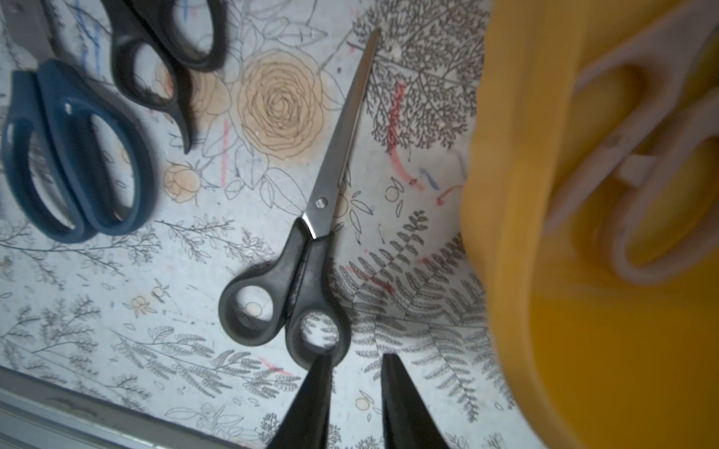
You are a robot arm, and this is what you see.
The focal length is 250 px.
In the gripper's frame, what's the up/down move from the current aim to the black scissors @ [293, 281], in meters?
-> Up: 0.016 meters.
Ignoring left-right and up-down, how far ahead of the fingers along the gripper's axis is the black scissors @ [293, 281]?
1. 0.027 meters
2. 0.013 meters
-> 1
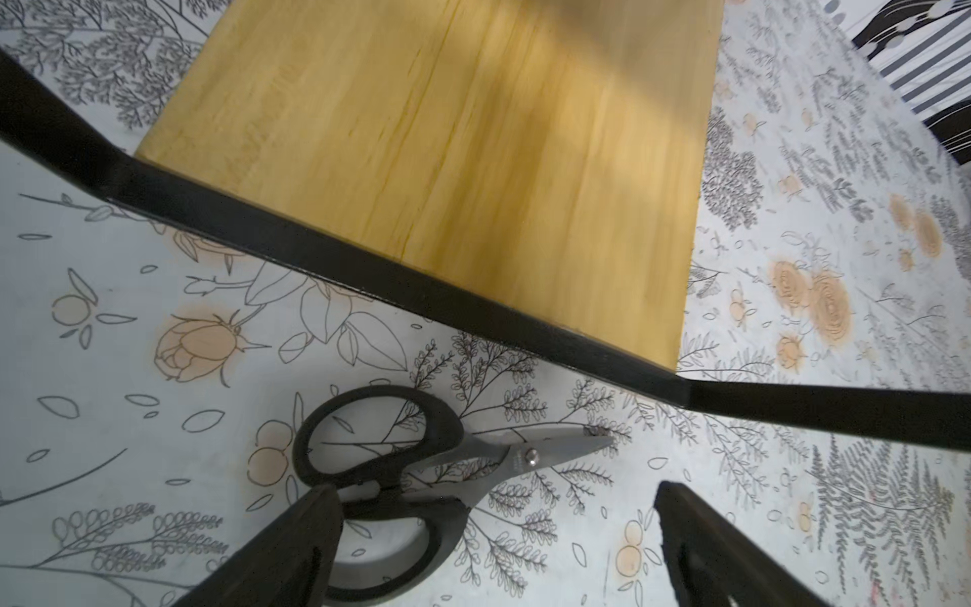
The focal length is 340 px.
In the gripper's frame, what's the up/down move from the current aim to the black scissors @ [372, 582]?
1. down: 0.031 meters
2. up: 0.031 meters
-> 1
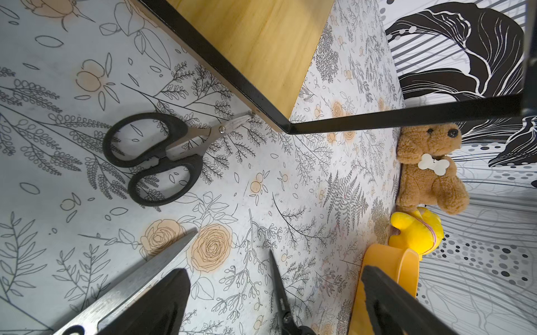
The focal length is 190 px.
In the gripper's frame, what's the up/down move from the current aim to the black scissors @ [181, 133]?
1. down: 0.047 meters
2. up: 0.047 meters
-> 2
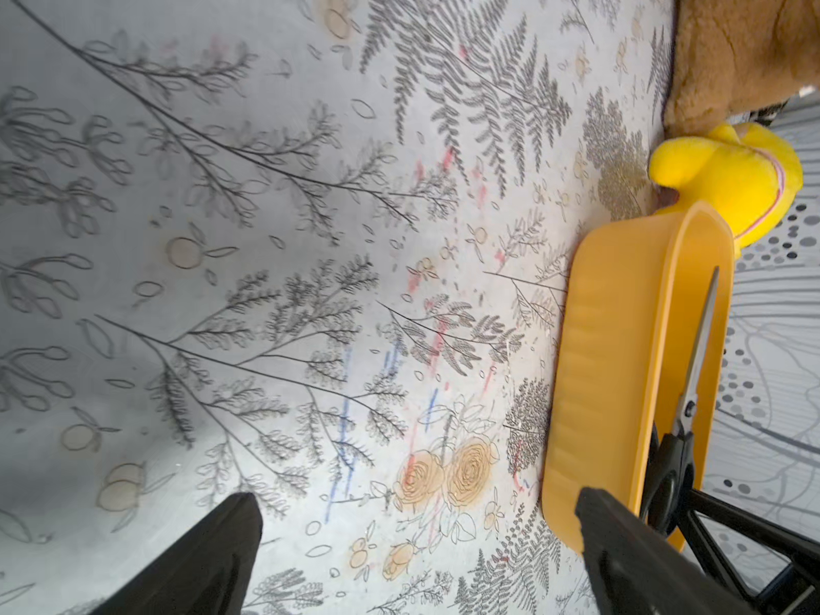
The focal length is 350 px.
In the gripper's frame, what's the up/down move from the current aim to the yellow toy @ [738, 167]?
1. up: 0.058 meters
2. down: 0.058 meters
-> 1
